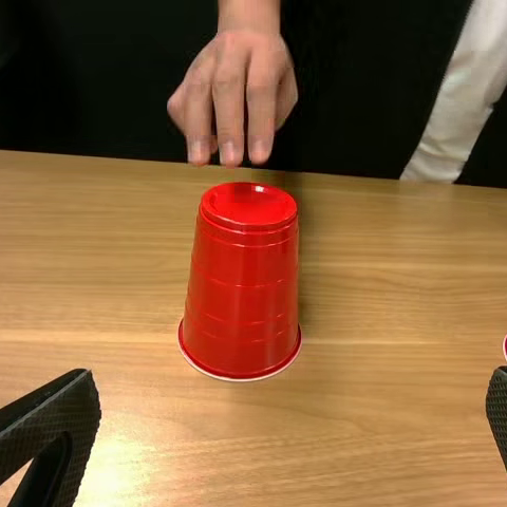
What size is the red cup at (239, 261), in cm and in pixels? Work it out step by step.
Real span ≈ 13.3 cm
Endpoints: (239, 183), (239, 379)
Span in pixels = 379 - 183 = 196 px
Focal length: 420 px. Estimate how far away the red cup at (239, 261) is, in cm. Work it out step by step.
Distance from the camera = focal length × real span / span in pixels = 420 × 13.3 / 196 = 28.5 cm
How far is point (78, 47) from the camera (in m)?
0.577
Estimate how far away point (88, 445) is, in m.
0.078
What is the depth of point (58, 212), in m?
0.439
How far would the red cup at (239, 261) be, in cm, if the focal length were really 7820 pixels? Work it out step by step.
Distance from the camera = focal length × real span / span in pixels = 7820 × 13.3 / 196 = 530.6 cm
